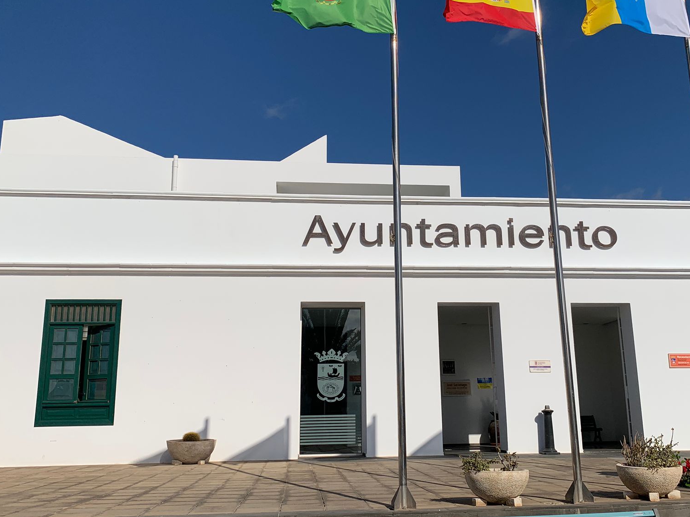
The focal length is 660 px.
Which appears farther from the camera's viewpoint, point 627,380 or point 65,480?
point 627,380

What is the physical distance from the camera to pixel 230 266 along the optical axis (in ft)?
42.3

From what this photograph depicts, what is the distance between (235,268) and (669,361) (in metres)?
8.90

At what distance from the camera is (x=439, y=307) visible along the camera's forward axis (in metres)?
14.2

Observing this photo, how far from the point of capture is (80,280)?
12808 mm

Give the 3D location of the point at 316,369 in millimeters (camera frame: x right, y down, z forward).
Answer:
(-551, 2194, 13119)

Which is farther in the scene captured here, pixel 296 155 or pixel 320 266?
pixel 296 155

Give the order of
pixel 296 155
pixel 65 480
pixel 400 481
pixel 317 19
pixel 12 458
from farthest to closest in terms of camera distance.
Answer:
pixel 296 155
pixel 12 458
pixel 65 480
pixel 317 19
pixel 400 481

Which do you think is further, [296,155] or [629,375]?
[296,155]

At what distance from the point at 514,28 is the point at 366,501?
6.05 metres

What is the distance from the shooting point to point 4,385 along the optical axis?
40.5ft

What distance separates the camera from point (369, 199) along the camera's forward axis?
13.4 meters

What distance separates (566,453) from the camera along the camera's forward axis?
12.3m

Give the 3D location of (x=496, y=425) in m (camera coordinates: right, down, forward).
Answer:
(3.31, 3.65, 14.22)

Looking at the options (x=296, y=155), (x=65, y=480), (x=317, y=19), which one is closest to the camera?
(x=317, y=19)

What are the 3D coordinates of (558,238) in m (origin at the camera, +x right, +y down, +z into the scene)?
(2.55, -0.24, 7.68)

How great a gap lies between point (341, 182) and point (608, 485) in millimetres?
16461

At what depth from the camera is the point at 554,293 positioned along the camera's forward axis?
42.8 ft

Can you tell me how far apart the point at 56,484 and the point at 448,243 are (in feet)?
26.2

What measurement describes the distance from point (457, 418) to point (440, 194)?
9.82 m

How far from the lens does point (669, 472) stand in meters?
6.89

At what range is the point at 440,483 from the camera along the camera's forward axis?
28.9ft

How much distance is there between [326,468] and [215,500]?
3.42m
